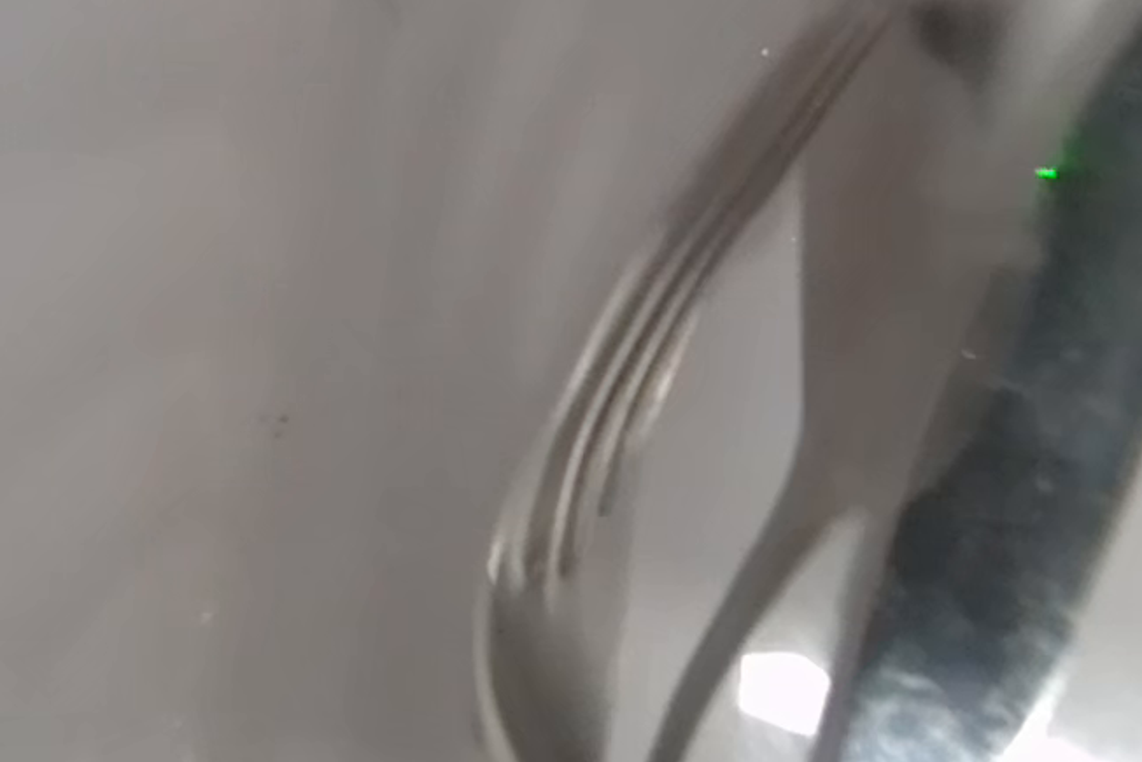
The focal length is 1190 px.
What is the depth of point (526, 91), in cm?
8.8
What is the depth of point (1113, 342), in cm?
9.2
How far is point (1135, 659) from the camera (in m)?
0.101
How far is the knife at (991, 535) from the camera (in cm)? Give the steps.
Real size ≈ 1.7 cm
Edge pixels: (905, 503), (1093, 574)
Size in the image = √((1093 - 905)² + (574 - 503)²) = 201 px
Distance = focal length · real size / size in the image = 1190 · 1.7 / 201 = 10.1 cm
